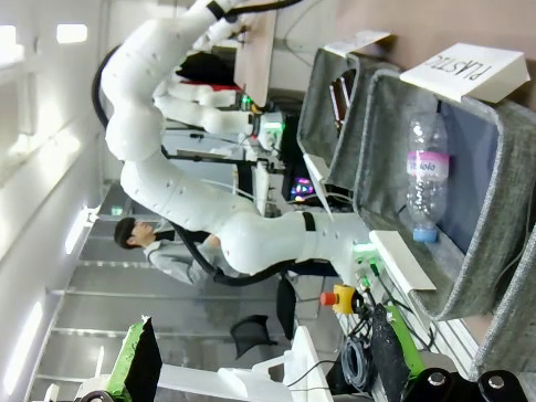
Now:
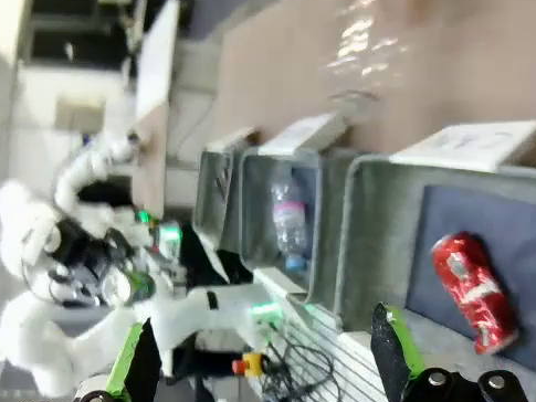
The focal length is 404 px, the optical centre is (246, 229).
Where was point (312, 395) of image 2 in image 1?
hidden
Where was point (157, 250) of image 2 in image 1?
[256, 139]
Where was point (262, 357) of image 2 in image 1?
[355, 294]
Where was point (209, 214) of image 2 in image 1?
[318, 125]
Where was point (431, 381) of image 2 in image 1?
on the gripper
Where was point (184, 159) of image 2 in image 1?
[293, 44]
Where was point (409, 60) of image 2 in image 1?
out of view
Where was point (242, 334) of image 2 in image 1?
[339, 269]
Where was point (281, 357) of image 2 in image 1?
[376, 304]
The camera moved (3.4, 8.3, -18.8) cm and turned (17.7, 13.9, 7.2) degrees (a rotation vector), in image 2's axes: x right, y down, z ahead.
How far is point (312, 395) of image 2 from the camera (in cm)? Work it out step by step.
Same point in image 1: hidden, so can't triangulate
Depth by eye ≈ 95.4 cm
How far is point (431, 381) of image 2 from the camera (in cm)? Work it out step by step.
Same point in image 1: it moves with the camera, so can't triangulate
Depth by eye ≈ 9.6 cm
